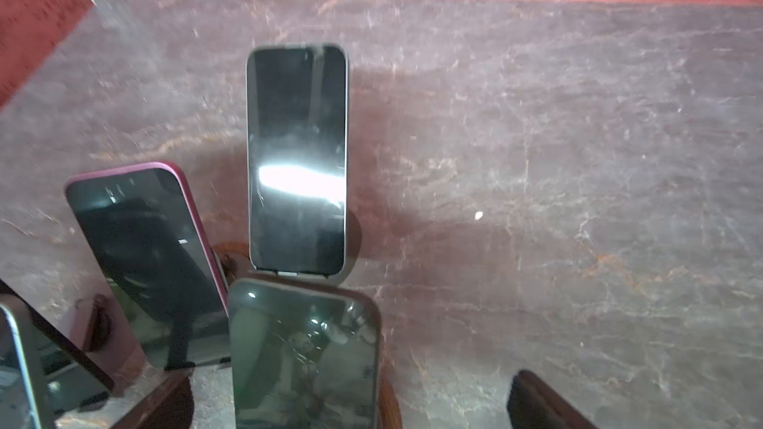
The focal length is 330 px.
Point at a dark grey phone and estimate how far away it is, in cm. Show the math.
Pixel: (297, 78)
Opposite edges: (248, 159), (346, 159)
Apparent size = 346 - 248 = 98 px
Real size ≈ 6.9 cm
Depth = focal length · real size / apparent size = 330 · 6.9 / 98 = 23.2 cm
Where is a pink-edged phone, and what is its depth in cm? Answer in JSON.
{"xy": [131, 204], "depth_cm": 19.6}
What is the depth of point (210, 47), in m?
0.458
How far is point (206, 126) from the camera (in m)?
0.391
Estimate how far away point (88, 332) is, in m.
0.280
